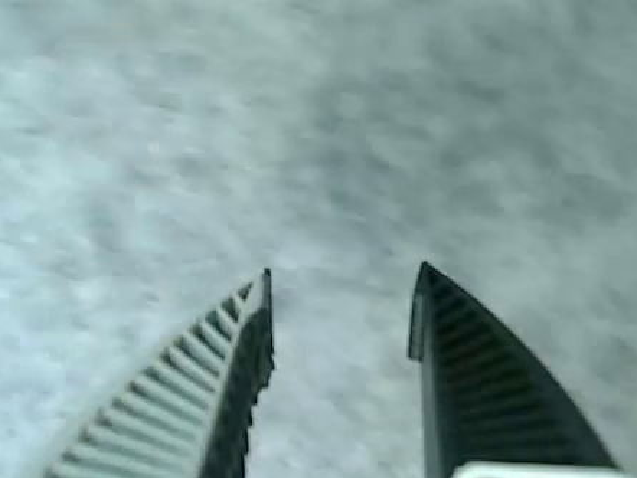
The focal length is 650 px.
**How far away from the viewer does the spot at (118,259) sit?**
0.154 m

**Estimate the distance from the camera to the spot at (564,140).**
0.136 m

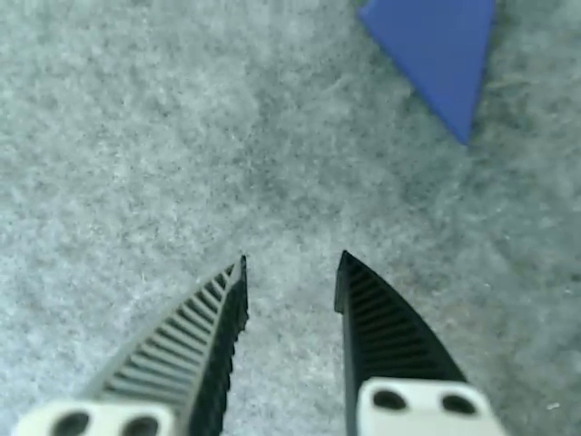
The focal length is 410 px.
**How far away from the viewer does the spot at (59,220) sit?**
0.139 m

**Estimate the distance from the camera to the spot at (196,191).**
0.134 m

